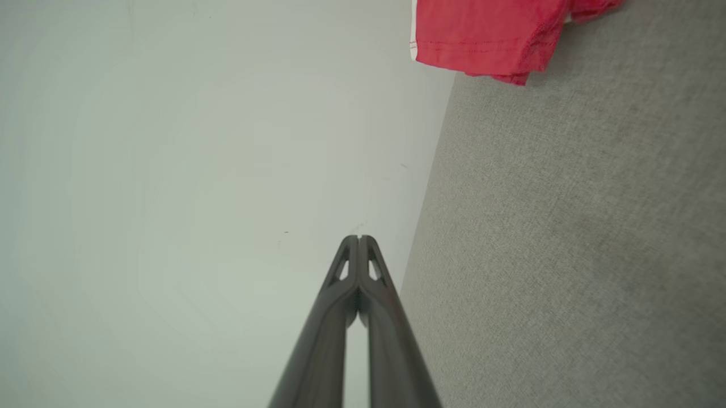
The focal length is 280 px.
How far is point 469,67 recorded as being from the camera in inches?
7.45

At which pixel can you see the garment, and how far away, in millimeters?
(488, 34), 167 millimeters

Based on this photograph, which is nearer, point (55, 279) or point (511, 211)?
point (511, 211)

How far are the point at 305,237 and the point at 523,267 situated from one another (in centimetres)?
45.8

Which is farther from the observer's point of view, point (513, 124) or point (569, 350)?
point (513, 124)

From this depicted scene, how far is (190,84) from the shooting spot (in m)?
0.479

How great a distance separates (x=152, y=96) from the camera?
0.480 meters

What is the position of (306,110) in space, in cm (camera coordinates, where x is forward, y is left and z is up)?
(49.8, 9.8, 20.7)

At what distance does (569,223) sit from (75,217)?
0.777 metres

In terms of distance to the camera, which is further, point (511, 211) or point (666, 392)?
point (511, 211)

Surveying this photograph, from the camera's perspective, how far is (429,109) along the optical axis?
0.514 m

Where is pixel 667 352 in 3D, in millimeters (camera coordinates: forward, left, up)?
(98, -115, -48)

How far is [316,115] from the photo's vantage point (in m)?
0.500

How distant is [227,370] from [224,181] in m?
0.473

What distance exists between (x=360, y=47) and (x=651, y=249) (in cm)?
49.9

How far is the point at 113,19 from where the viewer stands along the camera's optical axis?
428mm

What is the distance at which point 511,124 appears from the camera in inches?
8.15

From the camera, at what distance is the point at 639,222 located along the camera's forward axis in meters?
0.113
